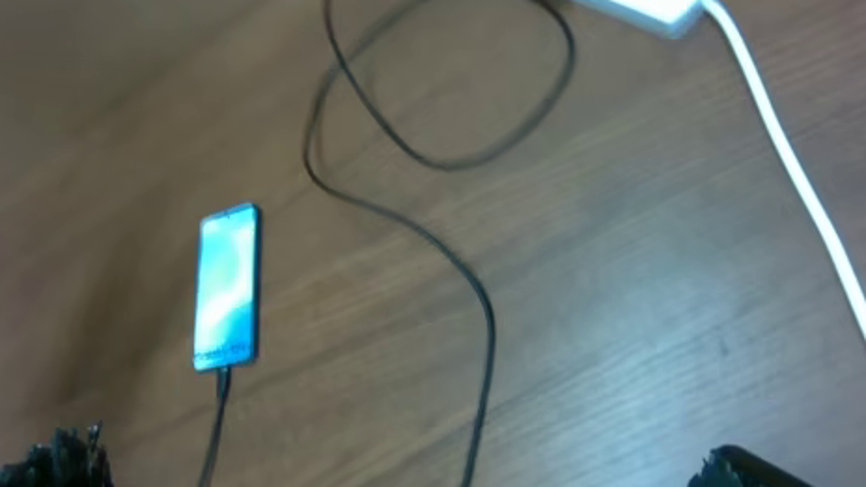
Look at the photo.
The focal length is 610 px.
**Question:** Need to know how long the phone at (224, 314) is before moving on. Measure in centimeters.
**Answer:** Approximately 16.0 cm.

